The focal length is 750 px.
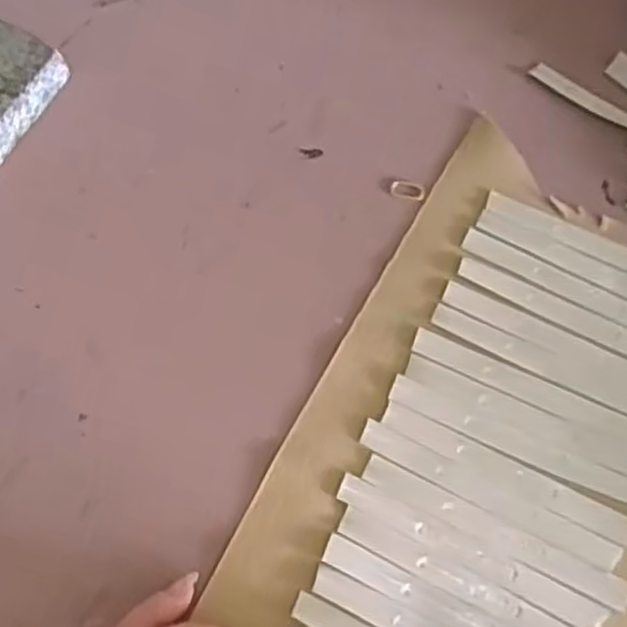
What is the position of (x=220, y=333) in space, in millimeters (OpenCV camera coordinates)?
(-46, 10, 367)

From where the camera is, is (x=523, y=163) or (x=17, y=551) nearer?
(x=17, y=551)

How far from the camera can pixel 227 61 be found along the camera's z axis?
425 mm

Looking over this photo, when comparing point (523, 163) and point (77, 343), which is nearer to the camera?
point (77, 343)

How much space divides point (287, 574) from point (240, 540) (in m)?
0.025

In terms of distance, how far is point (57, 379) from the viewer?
354 mm

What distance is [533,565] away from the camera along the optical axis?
0.334 meters

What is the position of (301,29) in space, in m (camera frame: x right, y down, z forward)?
(-0.007, -0.164, 0.435)

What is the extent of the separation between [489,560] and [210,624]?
0.121 metres

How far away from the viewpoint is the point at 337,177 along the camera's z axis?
0.402 m

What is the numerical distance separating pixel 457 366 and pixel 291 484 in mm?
96

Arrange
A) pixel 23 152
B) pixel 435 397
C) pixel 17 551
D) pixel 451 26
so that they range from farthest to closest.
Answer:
pixel 451 26
pixel 23 152
pixel 435 397
pixel 17 551

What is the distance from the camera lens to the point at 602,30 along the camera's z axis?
1.456 feet

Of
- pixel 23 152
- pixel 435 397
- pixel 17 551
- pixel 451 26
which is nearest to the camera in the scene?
pixel 17 551

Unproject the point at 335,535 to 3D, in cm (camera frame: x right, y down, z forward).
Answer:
(0.9, 9.6, 33.2)

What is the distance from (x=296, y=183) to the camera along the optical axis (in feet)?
1.310

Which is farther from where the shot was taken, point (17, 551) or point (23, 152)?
point (23, 152)

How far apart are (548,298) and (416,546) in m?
0.136

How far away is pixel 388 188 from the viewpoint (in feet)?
1.312

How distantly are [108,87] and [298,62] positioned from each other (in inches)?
4.25

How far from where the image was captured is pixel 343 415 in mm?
352

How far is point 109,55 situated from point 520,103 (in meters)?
0.231

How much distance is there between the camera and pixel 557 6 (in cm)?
44.9
